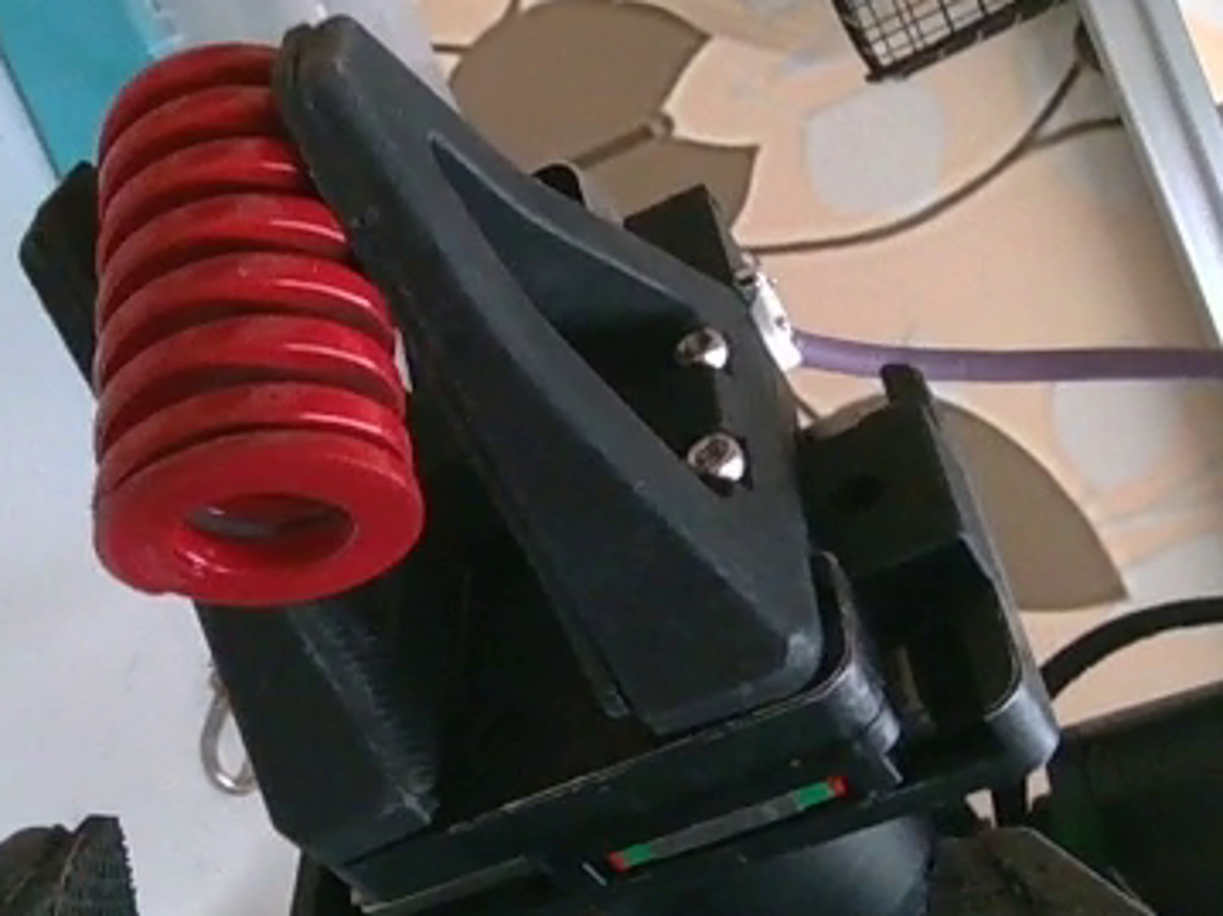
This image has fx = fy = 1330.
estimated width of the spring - 0.028 m.
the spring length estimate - 0.056 m.
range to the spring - 0.116 m.
